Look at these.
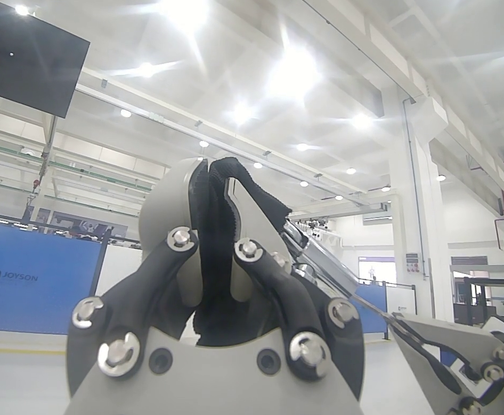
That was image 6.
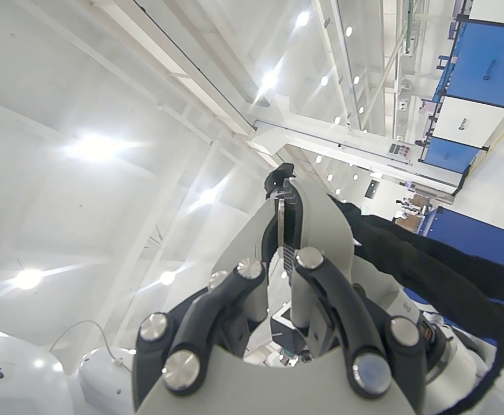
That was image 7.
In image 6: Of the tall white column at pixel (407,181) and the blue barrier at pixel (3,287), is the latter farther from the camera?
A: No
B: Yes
A
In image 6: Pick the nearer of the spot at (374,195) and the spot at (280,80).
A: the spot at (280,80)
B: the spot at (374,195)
A
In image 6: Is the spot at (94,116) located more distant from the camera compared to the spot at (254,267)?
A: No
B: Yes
B
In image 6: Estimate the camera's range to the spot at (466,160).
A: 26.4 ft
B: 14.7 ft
A
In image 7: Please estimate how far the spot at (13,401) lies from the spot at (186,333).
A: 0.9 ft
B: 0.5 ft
A
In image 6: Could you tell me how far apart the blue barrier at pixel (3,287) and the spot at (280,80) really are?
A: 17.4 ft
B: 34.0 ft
A
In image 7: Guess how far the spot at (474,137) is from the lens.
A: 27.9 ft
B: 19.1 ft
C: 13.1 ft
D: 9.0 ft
C
